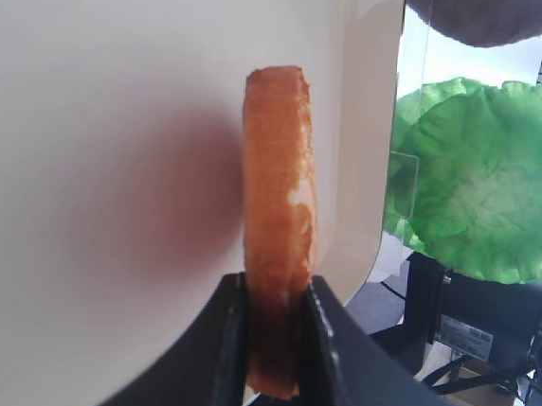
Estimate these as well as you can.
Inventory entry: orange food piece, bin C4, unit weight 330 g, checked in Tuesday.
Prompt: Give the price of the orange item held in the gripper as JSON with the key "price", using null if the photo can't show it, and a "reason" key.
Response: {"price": null, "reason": "The price can't be told from the photo."}

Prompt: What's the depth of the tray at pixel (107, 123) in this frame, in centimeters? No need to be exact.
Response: 13 cm

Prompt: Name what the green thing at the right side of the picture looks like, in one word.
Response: Lettuce

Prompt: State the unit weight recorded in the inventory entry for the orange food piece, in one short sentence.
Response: The recorded unit weight is 330 g.

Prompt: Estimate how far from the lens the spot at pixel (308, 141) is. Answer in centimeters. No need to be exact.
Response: 11 cm

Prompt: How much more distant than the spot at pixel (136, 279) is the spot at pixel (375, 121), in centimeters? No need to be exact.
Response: 6 cm

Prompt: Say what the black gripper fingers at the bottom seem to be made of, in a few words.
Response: Black rubber or plastic

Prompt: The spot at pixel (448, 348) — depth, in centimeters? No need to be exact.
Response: 51 cm

